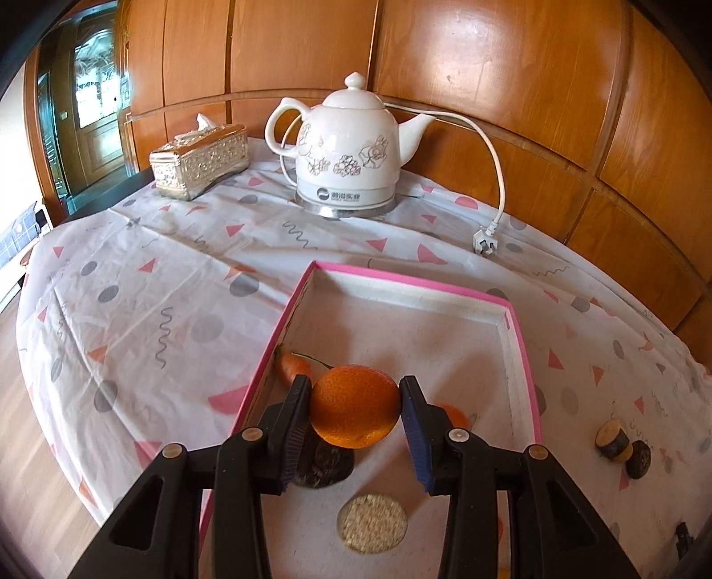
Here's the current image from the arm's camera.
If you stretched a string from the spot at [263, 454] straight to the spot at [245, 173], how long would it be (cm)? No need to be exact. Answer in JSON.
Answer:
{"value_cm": 51}
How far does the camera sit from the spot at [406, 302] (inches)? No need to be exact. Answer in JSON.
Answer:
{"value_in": 9}
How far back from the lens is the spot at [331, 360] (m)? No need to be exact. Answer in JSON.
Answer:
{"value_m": 0.20}
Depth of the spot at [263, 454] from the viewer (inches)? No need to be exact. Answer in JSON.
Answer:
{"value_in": 3}
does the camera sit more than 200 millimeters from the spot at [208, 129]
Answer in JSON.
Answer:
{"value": true}
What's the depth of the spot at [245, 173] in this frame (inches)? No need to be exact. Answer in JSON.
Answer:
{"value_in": 17}
